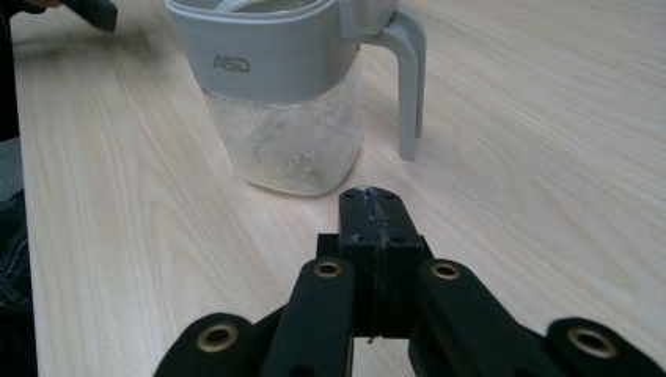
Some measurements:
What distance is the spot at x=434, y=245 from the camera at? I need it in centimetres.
Around 17.5 cm.
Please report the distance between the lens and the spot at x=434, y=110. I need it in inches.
Roughly 9.5 in.
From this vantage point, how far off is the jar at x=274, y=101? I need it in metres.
Roughly 0.146 m from the viewpoint.
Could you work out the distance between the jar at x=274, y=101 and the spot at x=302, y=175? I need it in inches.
2.0 in or so.
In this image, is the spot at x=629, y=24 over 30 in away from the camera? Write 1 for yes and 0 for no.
0
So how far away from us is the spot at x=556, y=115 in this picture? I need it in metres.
0.230 m.
